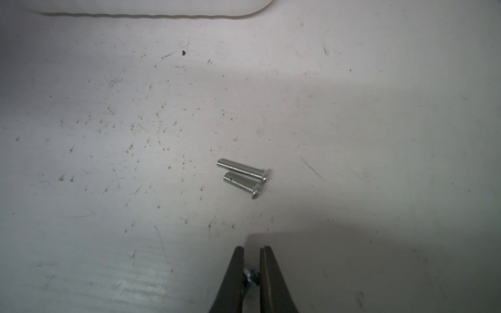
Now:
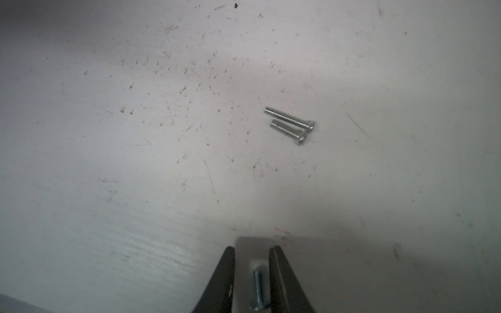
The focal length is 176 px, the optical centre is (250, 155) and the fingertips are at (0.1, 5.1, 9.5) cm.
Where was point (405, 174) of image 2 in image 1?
[361, 215]
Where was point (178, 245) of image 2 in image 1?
out of view
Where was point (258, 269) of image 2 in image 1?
out of view
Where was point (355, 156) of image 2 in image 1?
[311, 202]
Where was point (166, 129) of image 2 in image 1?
[111, 195]
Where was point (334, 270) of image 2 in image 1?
out of view
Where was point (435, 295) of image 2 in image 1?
out of view
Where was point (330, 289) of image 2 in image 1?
out of view
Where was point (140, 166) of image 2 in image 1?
[82, 242]
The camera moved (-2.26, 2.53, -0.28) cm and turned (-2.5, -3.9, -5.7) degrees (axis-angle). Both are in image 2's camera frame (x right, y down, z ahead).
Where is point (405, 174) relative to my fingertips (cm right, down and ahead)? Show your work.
In image 1: (361, 215)
Lens distortion: small
With the camera's turn undone = (361, 215) rotated by (2.5, 3.9, 5.7) degrees = (370, 221)
Shift in y = 221 - 174 = 47 px
Pixels from centre = 221 - 155 = 66 px
Depth = (focal length * move down - pixels from centre * move ahead) / shift = (176 * 2.53 - 66 * (-0.28)) / 47 = (445.28 - (-18.48)) / 47 = 463.76 / 47 = 9.9 cm
Right of the camera = (x - centre x) * depth / focal length = (405 - 250) * 9.9 / 176 = 8.7 cm
Down from the camera = (y - centre y) * depth / focal length = (174 - 155) * 9.9 / 176 = 1.1 cm
From the fingertips = (right, down, depth) - fingertips = (8.7, 1.1, 9.9) - (0.1, 5.1, 9.5) = (8.6, -4.0, 0.4) cm
Between the fingers? no
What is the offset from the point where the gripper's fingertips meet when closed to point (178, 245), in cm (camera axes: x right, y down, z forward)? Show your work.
In image 1: out of view, so can't triangulate
Estimated depth ~ 10.0 cm
Right of the camera ~ -4.1 cm
Down from the camera ~ 4.8 cm
From the fingertips = (right, down, depth) - fingertips = (-4.1, 4.8, 10.0) - (0.1, 5.1, 9.5) = (-4.2, -0.3, 0.5) cm
Between the fingers? maybe
